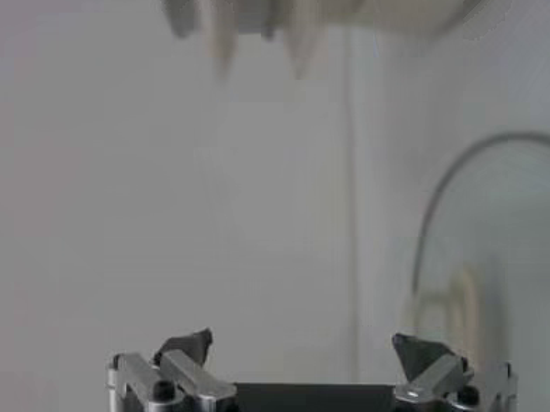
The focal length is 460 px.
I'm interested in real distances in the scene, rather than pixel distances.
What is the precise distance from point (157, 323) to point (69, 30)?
43.0cm

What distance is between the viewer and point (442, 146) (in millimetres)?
390

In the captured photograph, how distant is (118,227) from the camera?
652mm

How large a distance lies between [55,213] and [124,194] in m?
0.10

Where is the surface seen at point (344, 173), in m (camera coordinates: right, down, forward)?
(0.103, -0.048, 0.681)

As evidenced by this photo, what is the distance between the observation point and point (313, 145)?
2.241 feet

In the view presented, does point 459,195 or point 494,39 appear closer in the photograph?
point 494,39

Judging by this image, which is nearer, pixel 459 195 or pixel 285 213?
pixel 459 195

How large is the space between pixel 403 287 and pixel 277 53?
1.294 ft

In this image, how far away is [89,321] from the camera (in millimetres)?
638

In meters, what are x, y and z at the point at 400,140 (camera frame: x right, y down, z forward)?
(0.132, -0.068, 0.484)

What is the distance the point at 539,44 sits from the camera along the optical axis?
271 millimetres

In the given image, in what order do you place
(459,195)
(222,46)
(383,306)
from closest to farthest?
(222,46) → (459,195) → (383,306)

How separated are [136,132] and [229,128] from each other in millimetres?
131

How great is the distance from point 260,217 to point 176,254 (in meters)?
0.13

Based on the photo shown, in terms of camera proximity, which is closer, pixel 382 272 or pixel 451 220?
pixel 451 220

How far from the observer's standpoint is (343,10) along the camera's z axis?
32.4 cm

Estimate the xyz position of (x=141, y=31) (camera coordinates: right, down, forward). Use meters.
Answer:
(-0.191, -0.248, 0.674)

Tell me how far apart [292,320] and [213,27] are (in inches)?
18.68

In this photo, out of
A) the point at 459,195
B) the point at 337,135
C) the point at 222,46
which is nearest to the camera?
the point at 222,46

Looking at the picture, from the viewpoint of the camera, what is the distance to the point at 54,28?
0.66 meters

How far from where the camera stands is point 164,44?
67.6 cm

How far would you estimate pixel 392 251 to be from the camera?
0.52m
